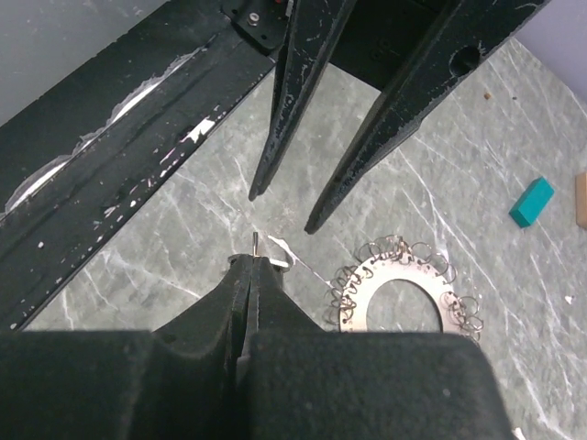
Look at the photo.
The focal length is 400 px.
How far does the teal block @ (532, 202) lie from the point of view of this shot? Reply in plain English.
=> Roughly 49.7 centimeters from the viewpoint.
distance camera the spot at pixel (365, 160)
Reply in plain English.
=> The depth is 14.3 centimeters.
Between the spot at pixel (420, 294) and the spot at pixel (99, 172), which is further from where the shot was taken? Reply in plain English.
=> Farther: the spot at pixel (420, 294)
Work out how far the spot at pixel (339, 185) is from the camera's viewpoint. Reply in plain English.
=> Estimated at 14.8 centimeters.
